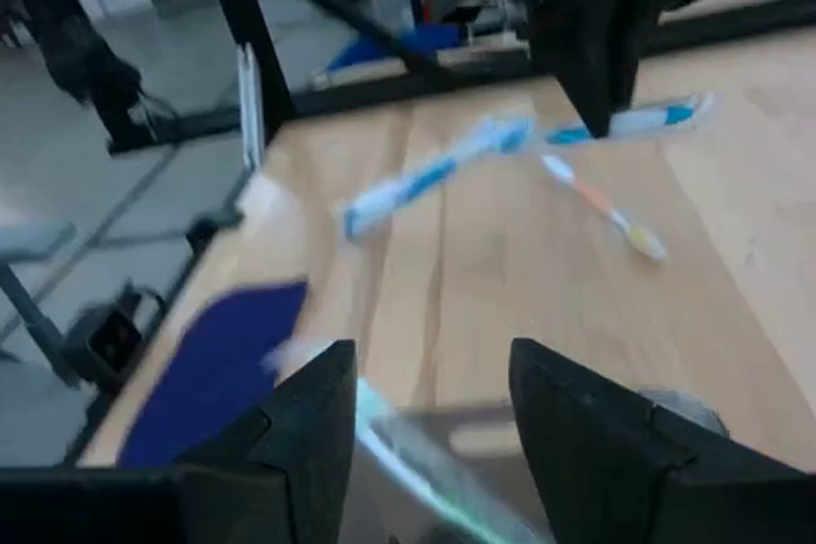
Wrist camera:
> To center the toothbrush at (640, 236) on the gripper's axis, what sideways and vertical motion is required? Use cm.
Right 17.5 cm, down 5.4 cm.
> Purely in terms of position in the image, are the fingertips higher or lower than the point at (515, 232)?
Lower.
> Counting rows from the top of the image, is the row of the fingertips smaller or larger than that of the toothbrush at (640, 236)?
Larger.
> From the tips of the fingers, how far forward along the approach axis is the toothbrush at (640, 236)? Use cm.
~26.4 cm.
